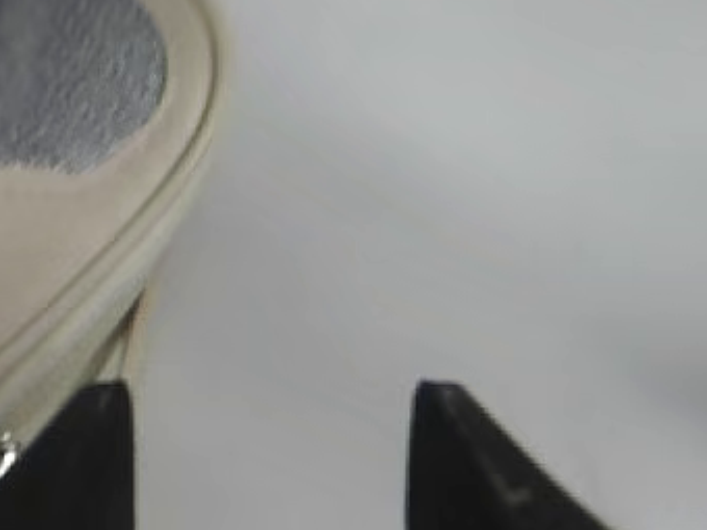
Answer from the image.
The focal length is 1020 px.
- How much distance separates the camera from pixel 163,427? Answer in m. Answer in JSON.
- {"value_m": 0.313}
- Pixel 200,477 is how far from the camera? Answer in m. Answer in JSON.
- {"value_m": 0.309}
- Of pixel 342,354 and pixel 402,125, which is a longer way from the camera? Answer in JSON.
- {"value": "pixel 402,125"}
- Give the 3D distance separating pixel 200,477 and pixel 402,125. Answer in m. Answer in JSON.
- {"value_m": 0.160}
